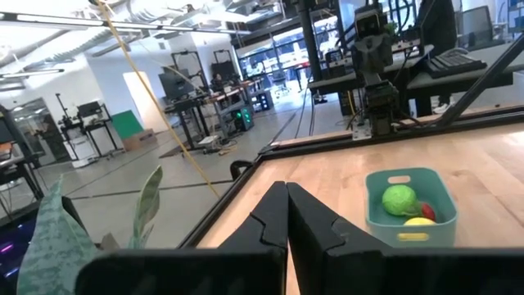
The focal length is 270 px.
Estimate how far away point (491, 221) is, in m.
0.347
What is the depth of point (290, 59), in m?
5.027
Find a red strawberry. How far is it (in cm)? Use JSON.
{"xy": [428, 213], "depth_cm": 36.2}
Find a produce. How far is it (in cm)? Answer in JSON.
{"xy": [401, 204], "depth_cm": 38.7}
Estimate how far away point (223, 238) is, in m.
0.493
